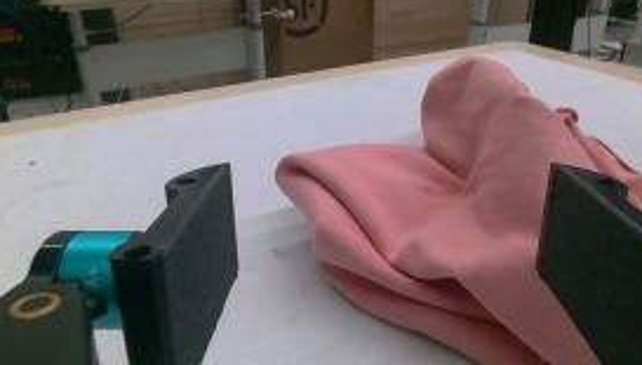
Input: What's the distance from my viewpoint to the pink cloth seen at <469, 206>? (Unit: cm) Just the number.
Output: 19.6
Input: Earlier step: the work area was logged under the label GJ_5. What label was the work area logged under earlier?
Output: GJ_5
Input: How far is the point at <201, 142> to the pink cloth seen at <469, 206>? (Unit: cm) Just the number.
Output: 19.7
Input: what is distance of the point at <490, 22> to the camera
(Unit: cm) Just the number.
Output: 215.5
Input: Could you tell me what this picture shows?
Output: A gripper with two dark jaws is positioned in front of a crumpled pink cloth lying on a white tabletop, with a cluttered room behind it.
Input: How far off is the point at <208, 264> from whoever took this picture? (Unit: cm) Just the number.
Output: 9.1
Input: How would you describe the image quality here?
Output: A bit soft and grainy
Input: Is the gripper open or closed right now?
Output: The gripper is open.
